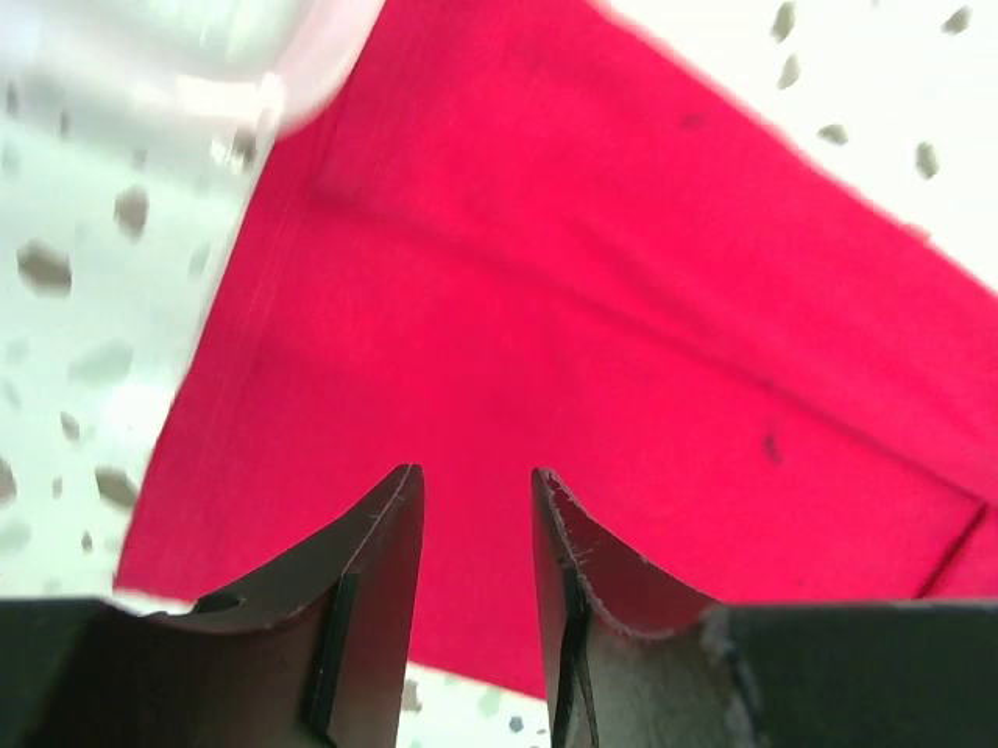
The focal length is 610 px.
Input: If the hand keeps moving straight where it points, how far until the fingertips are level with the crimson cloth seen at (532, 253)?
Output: 14.5 centimetres.
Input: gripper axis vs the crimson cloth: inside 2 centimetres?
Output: No.
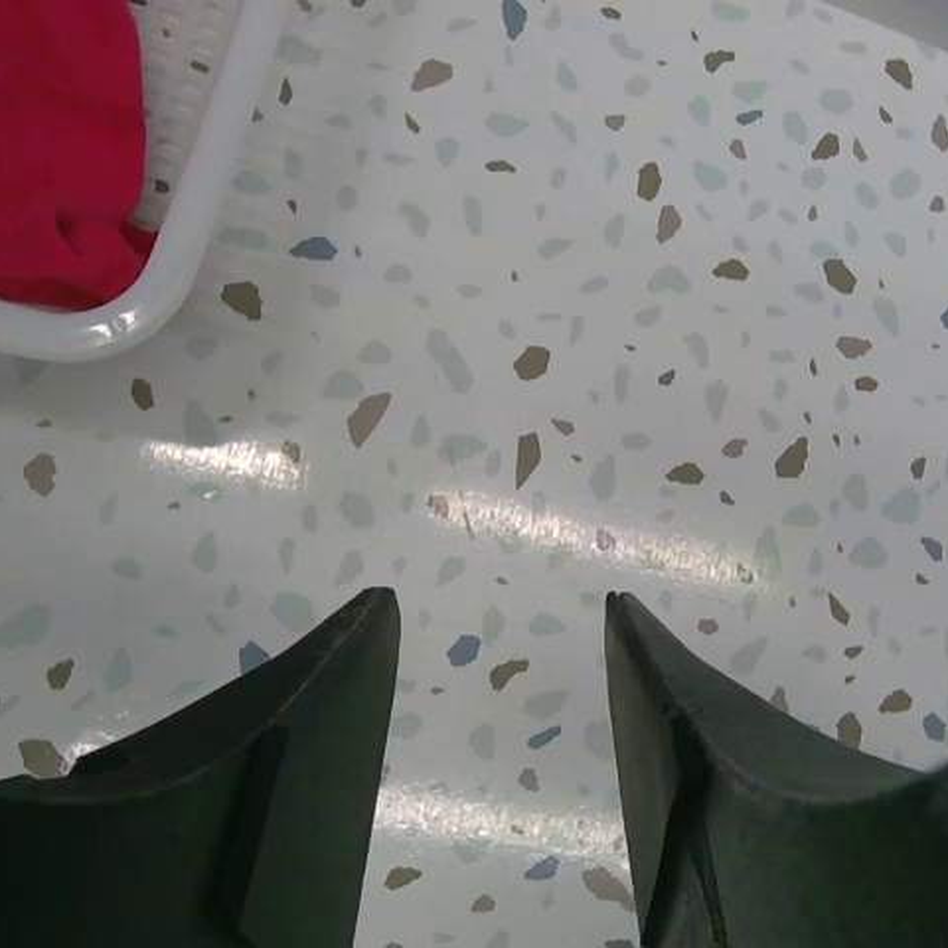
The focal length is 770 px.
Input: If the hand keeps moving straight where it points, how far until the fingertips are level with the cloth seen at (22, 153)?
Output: 20.1 centimetres.
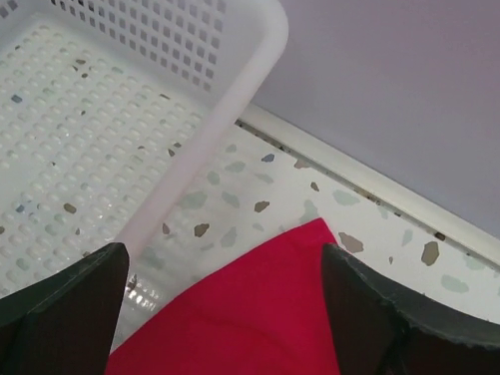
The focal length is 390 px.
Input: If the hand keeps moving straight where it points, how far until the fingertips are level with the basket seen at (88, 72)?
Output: 20.8 centimetres.
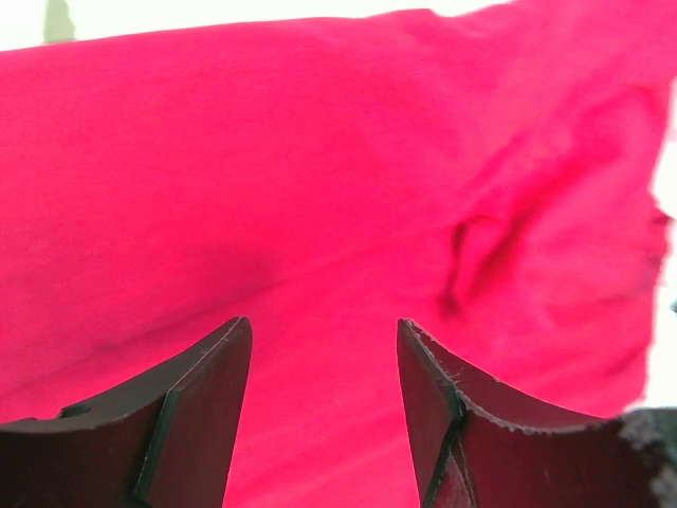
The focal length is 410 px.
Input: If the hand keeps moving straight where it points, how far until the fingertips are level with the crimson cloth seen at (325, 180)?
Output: 7.8 centimetres.
